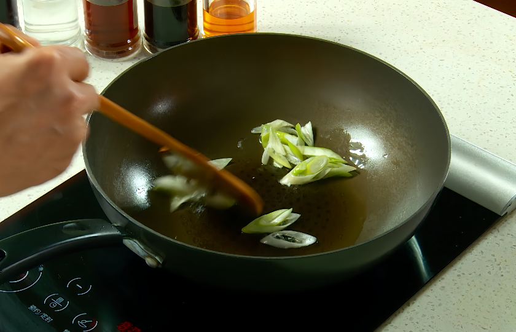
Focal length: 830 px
By my estimate, the wok rim at x=263, y=257 is 23.5 inches from the camera.
The range from the camera to the sliced green onion at x=271, y=222 is 29.9 inches.
The distance between the lens and point x=266, y=51 is 33.7 inches.
Point x=188, y=71 has a depth from the camera of 33.2 inches.
The z-distance from the camera to point x=292, y=227 is 30.1 inches.
The camera is separated from point x=453, y=117 by 35.1 inches.
